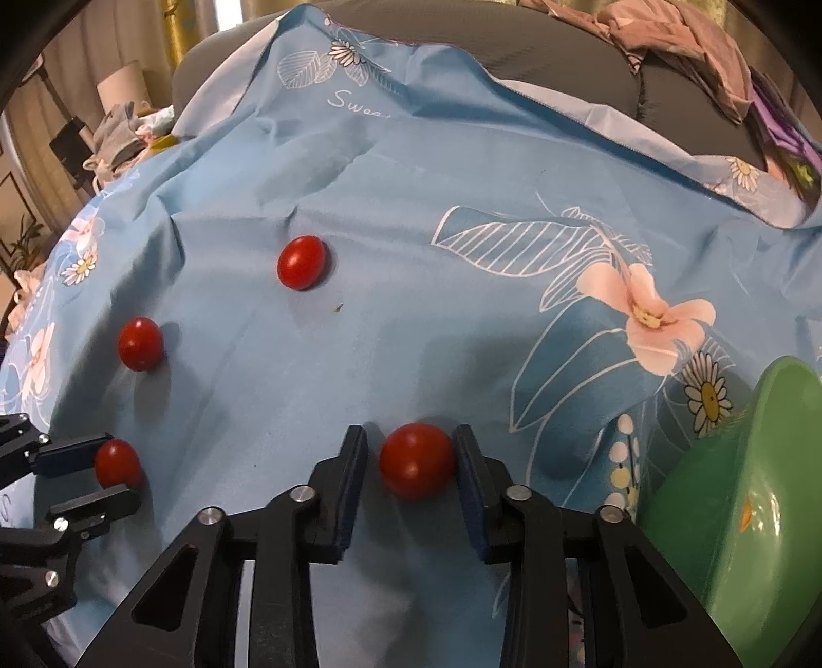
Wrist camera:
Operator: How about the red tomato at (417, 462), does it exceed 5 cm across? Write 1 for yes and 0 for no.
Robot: 0
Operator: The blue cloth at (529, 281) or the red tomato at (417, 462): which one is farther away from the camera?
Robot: blue cloth
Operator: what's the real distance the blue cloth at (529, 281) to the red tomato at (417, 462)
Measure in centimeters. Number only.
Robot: 11
